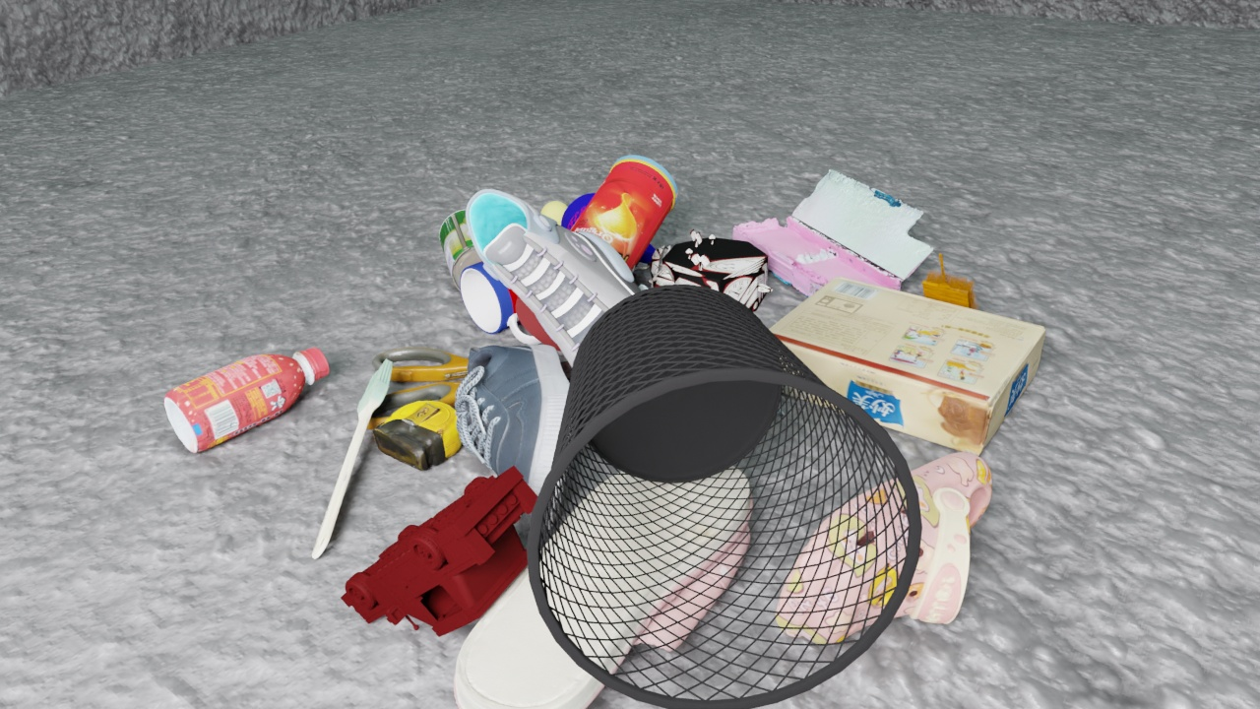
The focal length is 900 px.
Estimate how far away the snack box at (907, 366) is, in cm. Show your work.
Edge pixels: (770, 329), (1022, 394)
True size across the line of sight ~ 23.4 cm
Size in the image = sqrt((1022 - 770)**2 + (394 - 329)**2) = 260 px
Distance from the camera = focal length * true size / size in the image = 900 * 23.4 / 260 = 81.0 cm
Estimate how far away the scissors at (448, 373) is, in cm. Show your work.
Edge pixels: (368, 422), (564, 363)
True size across the line of sight ~ 19.2 cm
Size in the image = sqrt((564 - 368)**2 + (422 - 363)**2) = 205 px
Distance from the camera = focal length * true size / size in the image = 900 * 19.2 / 205 = 84.3 cm
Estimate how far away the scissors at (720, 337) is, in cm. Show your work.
Edge pixels: (636, 408), (776, 407)
True size across the line of sight ~ 12.3 cm
Size in the image = sqrt((776 - 636)**2 + (408 - 407)**2) = 140 px
Distance from the camera = focal length * true size / size in the image = 900 * 12.3 / 140 = 79.1 cm
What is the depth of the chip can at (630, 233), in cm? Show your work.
Edge pixels: (517, 319), (669, 173)
True size across the line of sight ~ 21.7 cm
Size in the image = sqrt((669 - 517)**2 + (319 - 173)**2) = 211 px
Distance from the camera = focal length * true size / size in the image = 900 * 21.7 / 211 = 92.6 cm
